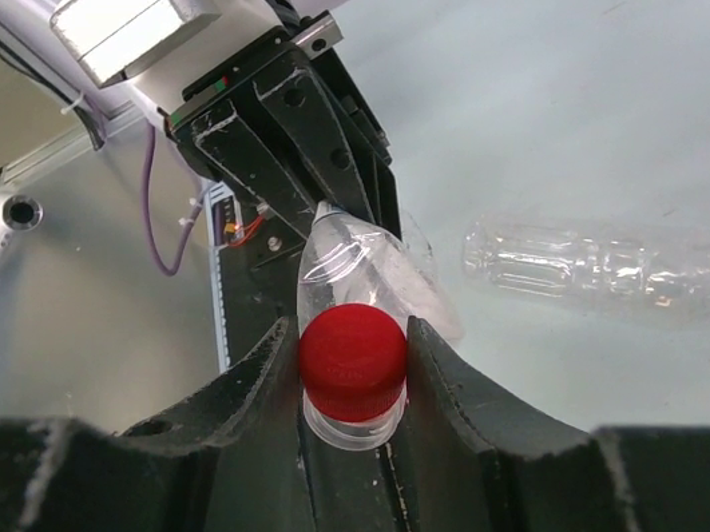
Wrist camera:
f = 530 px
**Question:** Depth of the spot at pixel (420, 358) from the viewer?
**Answer:** About 10.6cm.

**Question:** Depth of the spot at pixel (99, 120) from the viewer?
**Answer:** About 78.5cm.

**Question:** Depth of the spot at pixel (159, 376) from the viewer?
**Answer:** About 51.7cm.

**Question:** Depth of the spot at pixel (246, 385) from the viewer?
**Answer:** About 9.3cm.

**Question:** Depth of the spot at pixel (377, 464) from the viewer?
**Answer:** About 39.0cm.

**Question:** Depth of the spot at pixel (499, 217) from the viewer?
**Answer:** About 45.1cm.

**Question:** What's the camera depth reading for the spot at pixel (312, 27)?
**Answer:** The depth is 20.2cm.

